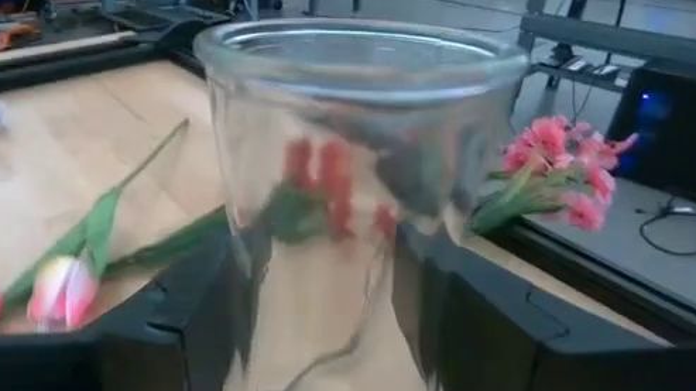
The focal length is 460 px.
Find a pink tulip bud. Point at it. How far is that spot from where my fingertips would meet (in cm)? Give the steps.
Where the fingertips would meet: at (328, 241), depth ≈ 10.9 cm
Pink tulip bud: at (64, 294), depth ≈ 25.4 cm
Forward = object depth − fingertip depth = 25.4 − 10.9 = 14.5 cm
Right of the fingertips ≈ -13.4 cm
Down from the fingertips ≈ 5.5 cm
Total distance = √(forward² + right² + down²) = √(14.5² + (-13.4)² + 5.5²) = 20.5 cm
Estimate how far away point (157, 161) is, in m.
0.43
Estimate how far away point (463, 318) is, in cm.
7.7
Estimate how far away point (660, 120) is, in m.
1.82
